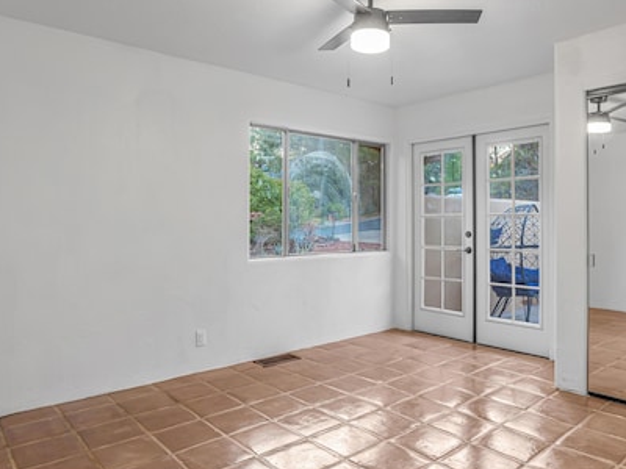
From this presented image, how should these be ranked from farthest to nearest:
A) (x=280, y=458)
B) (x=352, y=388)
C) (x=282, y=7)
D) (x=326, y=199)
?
1. (x=326, y=199)
2. (x=352, y=388)
3. (x=282, y=7)
4. (x=280, y=458)

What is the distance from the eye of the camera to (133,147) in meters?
3.76

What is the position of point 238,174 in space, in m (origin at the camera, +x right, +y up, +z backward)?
(-0.65, 0.53, -4.32)

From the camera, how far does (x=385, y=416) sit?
305 cm

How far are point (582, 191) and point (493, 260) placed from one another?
1492 millimetres

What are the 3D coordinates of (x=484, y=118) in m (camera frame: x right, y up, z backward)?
(1.73, 1.17, -4.74)

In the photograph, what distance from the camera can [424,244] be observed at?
5425 mm

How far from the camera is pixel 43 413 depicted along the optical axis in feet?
10.7

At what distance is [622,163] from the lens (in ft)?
10.8

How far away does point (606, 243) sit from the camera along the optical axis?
11.0 feet

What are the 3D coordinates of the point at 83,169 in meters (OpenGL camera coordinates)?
(-1.63, 0.46, -3.55)

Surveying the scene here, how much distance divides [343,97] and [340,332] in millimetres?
2507

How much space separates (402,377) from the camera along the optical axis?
12.6 ft

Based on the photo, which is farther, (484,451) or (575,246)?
(575,246)

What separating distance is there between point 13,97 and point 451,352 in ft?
13.4

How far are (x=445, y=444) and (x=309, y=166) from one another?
10.1ft

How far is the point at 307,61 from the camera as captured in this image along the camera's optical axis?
405cm

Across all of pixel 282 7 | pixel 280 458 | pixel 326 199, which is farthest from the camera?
pixel 326 199

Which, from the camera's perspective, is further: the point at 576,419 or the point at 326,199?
the point at 326,199

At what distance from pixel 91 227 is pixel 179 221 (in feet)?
2.17

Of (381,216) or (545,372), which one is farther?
(381,216)

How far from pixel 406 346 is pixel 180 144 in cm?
288

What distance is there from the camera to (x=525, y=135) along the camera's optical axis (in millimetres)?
4489
